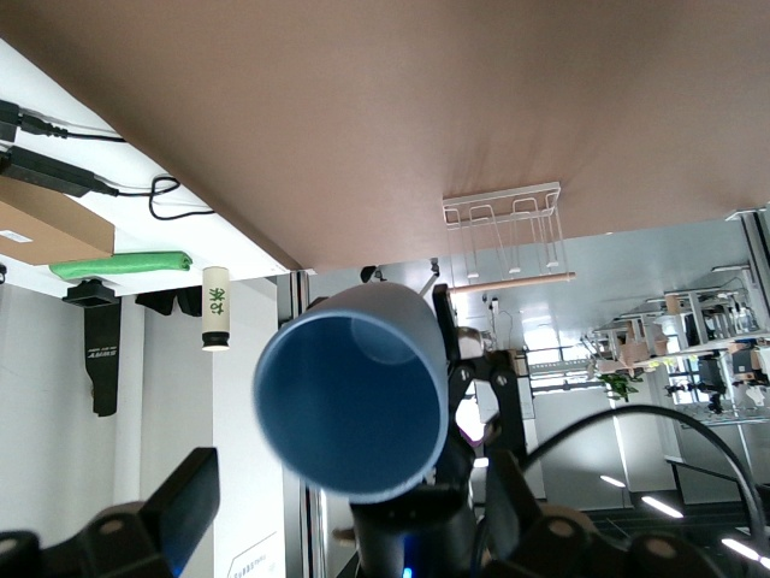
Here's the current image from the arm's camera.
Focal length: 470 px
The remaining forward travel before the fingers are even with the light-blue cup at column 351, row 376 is 54 mm.
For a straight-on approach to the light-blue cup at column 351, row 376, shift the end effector 5 mm to the left and 14 mm up.
